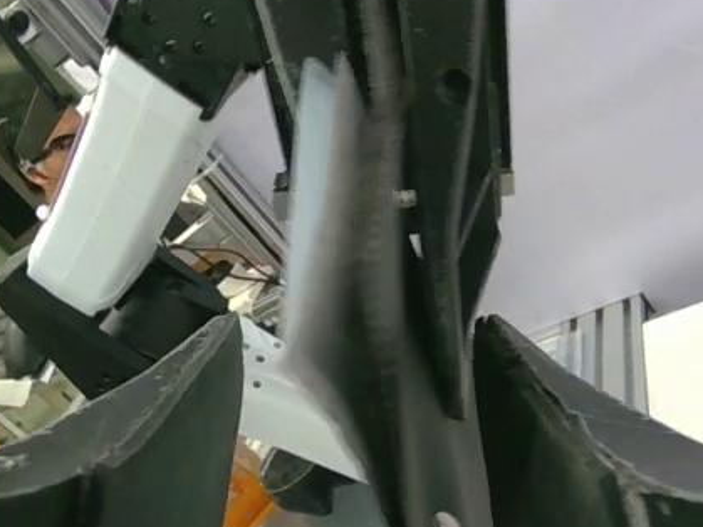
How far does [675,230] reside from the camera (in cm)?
67.0

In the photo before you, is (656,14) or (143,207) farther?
(656,14)

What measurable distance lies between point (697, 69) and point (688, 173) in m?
0.10

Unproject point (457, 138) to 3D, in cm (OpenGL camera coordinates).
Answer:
(2.6, 3.0, -17.5)

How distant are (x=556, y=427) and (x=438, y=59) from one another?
107 millimetres

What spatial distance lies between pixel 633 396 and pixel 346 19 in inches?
21.15

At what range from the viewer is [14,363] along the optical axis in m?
0.61

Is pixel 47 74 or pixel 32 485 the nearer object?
pixel 32 485

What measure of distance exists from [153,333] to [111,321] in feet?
0.08

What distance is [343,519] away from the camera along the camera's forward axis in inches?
30.04

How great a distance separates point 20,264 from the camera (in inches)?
16.53

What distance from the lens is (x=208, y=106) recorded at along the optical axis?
33.0 cm

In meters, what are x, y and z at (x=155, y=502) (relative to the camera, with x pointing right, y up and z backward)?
(-0.026, -0.031, -0.096)

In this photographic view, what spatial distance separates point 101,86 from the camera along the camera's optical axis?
331 mm

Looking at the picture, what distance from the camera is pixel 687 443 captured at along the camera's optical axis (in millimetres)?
82

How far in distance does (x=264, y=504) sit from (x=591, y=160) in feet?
1.75

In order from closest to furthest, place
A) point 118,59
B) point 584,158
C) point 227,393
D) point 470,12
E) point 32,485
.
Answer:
point 32,485, point 227,393, point 470,12, point 118,59, point 584,158

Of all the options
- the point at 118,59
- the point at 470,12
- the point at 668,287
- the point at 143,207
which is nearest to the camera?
the point at 470,12

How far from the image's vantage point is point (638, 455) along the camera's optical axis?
78 mm

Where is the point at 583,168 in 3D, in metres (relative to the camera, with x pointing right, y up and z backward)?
(0.213, 0.087, -0.659)

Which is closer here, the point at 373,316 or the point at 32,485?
the point at 32,485

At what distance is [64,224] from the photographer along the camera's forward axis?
39.2 cm

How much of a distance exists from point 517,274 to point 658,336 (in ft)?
0.51
